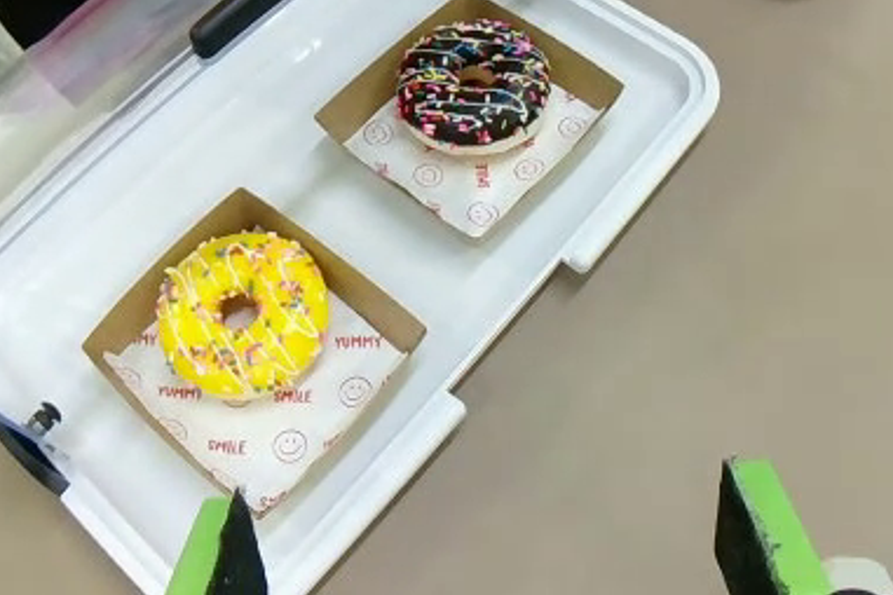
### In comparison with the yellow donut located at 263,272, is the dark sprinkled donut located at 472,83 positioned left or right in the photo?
right

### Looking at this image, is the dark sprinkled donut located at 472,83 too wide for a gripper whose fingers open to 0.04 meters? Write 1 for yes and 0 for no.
1

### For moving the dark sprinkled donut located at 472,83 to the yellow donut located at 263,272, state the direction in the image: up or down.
down

